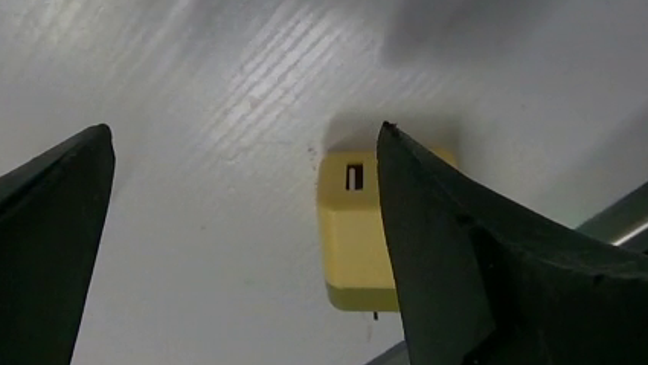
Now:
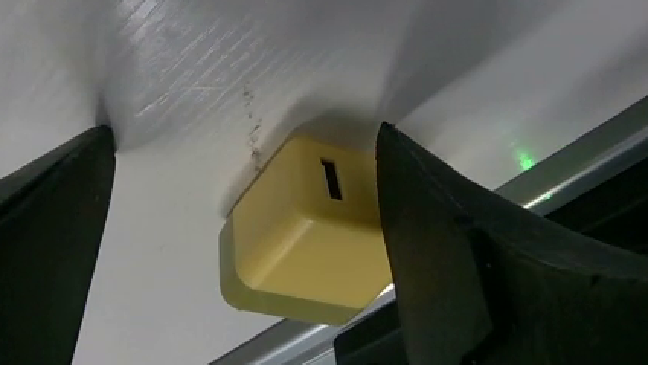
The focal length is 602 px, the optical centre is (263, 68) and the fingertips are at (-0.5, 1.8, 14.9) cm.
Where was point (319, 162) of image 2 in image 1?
[346, 166]
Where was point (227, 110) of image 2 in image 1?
[274, 130]
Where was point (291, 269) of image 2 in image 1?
[348, 263]
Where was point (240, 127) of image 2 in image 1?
[285, 143]
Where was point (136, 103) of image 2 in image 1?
[200, 125]
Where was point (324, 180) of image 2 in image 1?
[349, 181]
